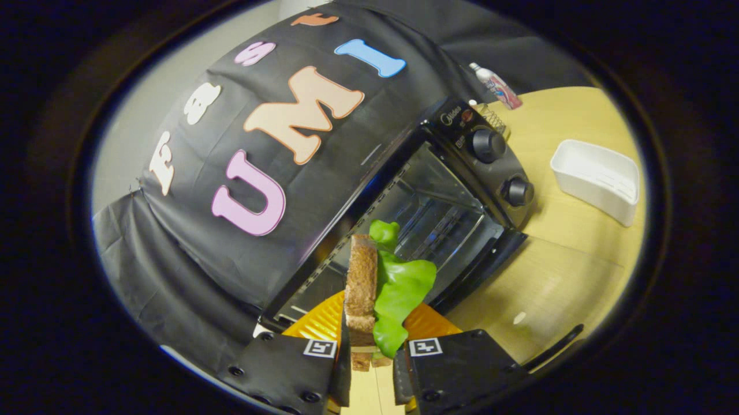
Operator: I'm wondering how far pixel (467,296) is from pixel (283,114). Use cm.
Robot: 69.9
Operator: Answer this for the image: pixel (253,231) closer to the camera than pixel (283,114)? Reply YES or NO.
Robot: NO
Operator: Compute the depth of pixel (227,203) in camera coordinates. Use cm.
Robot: 54.2
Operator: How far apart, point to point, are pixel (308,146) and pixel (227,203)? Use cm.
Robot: 38.8
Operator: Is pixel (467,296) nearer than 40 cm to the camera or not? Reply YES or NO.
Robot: YES
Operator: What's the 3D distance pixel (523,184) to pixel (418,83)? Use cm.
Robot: 64.7
